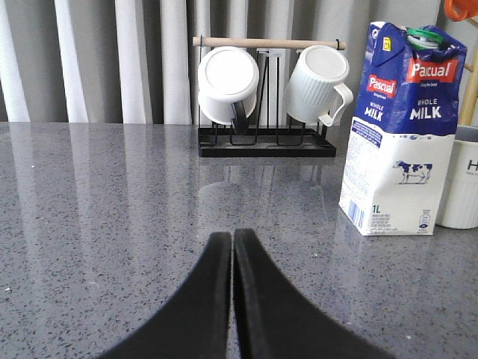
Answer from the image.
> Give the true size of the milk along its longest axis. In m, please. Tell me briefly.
Approximately 0.194 m.
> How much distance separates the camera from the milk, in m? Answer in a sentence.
The milk sits about 0.328 m away.
